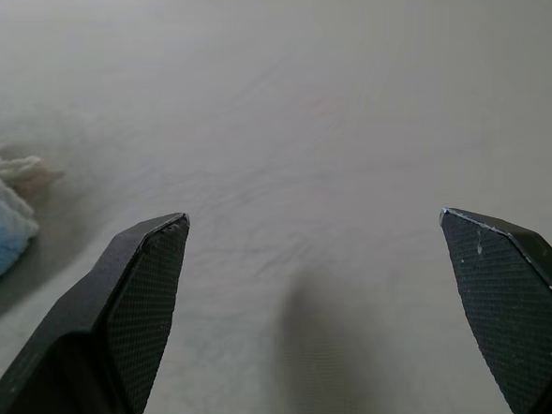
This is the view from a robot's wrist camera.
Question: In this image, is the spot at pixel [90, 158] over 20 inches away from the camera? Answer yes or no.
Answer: no

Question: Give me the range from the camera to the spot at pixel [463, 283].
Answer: Close to 3.5 inches.

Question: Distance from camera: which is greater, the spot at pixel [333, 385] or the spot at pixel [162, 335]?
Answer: The spot at pixel [333, 385] is deeper.

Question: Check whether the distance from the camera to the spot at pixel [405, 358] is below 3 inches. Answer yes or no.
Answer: no

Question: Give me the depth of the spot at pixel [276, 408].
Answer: It's about 4.1 inches away.

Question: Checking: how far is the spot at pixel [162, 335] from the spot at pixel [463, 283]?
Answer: Close to 2.8 inches.

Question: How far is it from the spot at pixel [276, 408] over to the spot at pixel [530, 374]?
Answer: About 2.5 inches, straight-line.

